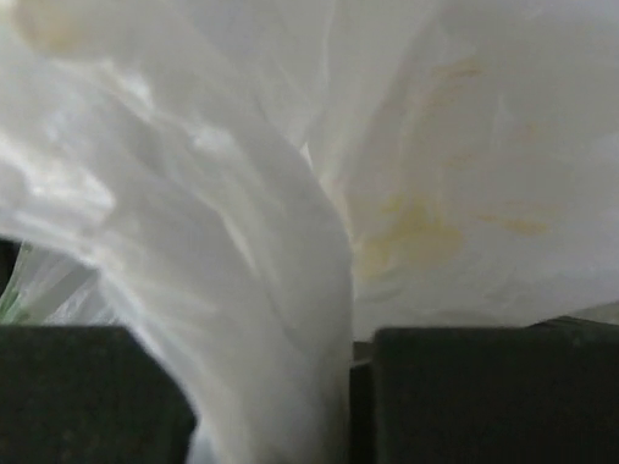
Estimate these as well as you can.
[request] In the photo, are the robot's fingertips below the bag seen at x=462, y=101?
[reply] yes
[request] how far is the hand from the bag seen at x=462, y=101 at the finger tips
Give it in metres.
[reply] 0.115
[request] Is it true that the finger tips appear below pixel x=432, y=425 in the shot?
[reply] no
